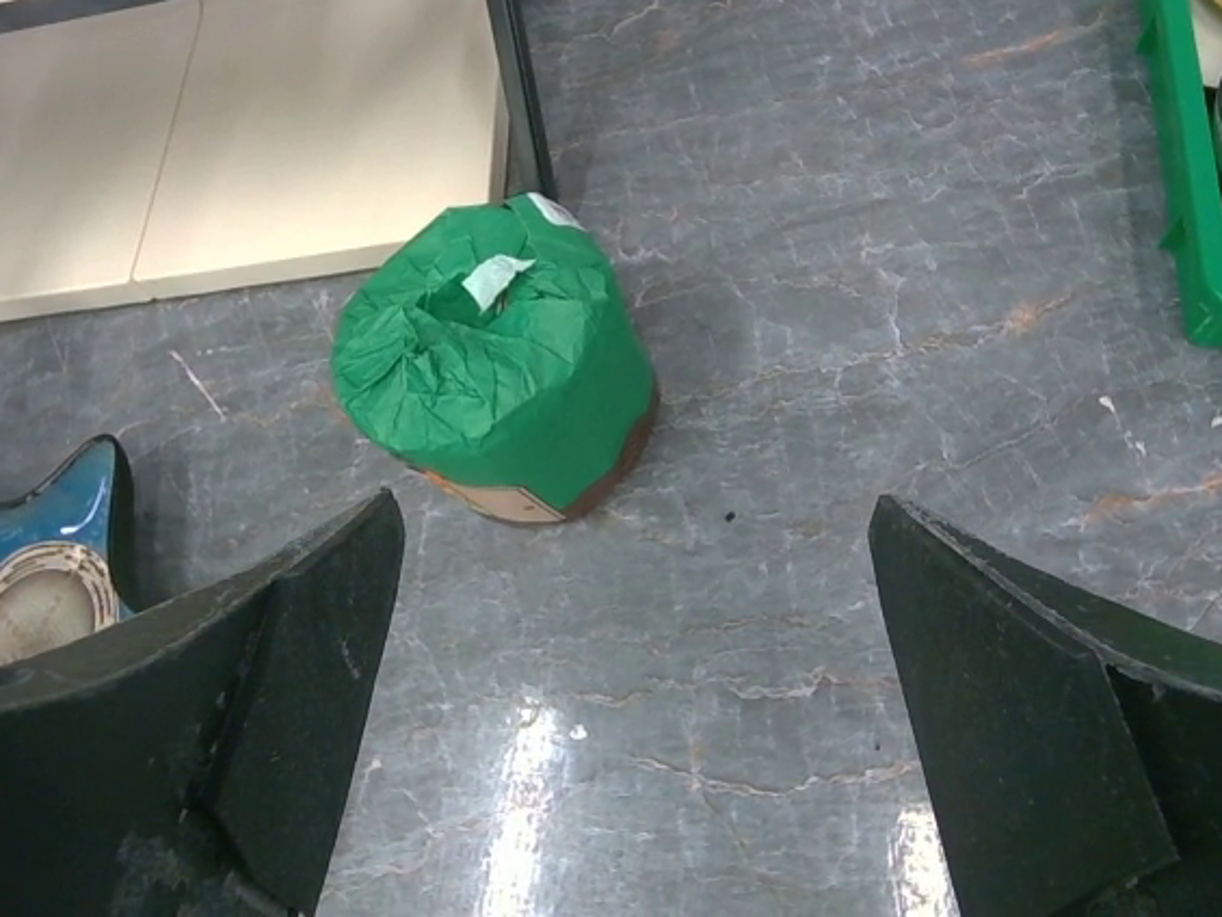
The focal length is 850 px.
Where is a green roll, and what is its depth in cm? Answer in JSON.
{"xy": [487, 355], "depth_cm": 32.0}
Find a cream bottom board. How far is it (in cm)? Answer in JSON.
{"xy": [262, 133], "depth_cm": 53.6}
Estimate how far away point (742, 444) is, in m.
0.42
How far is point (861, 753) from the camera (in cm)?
35.6
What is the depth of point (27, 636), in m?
0.45
